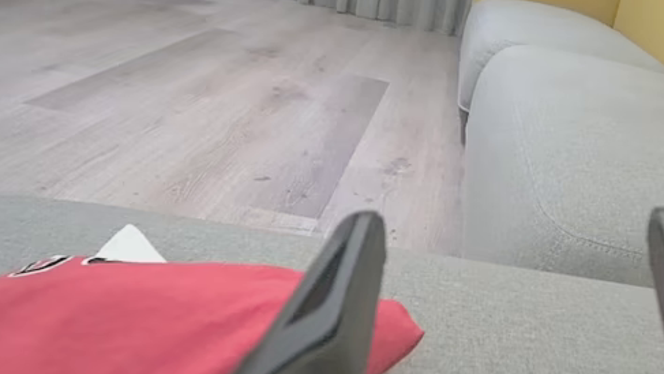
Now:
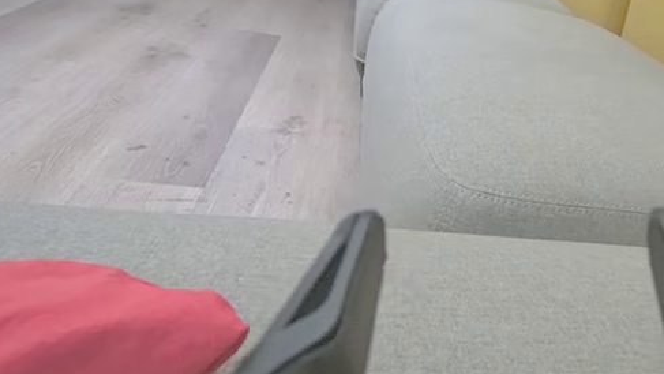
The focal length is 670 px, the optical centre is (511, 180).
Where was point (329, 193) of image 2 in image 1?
[430, 231]
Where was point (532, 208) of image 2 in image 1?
[633, 258]
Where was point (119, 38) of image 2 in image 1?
[247, 78]
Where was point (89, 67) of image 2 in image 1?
[221, 103]
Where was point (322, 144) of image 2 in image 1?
[425, 185]
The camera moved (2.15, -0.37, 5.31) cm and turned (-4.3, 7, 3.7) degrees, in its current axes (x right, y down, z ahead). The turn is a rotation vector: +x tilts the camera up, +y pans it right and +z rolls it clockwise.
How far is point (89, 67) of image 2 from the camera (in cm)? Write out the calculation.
Match in image 1: (221, 103)
Lens distortion: too large to triangulate
Estimated depth ≈ 159.0 cm
